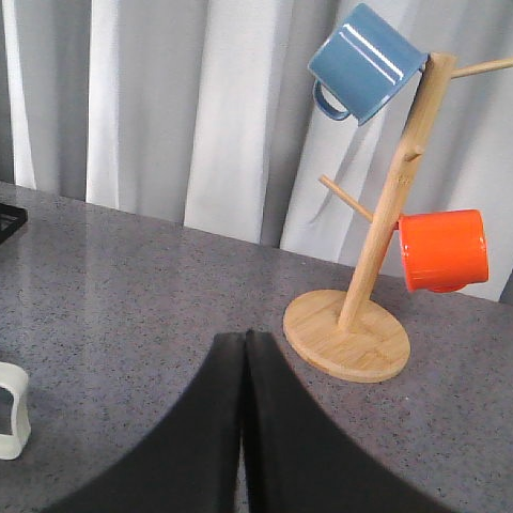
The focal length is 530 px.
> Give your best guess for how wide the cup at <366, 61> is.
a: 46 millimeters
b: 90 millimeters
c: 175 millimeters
b: 90 millimeters
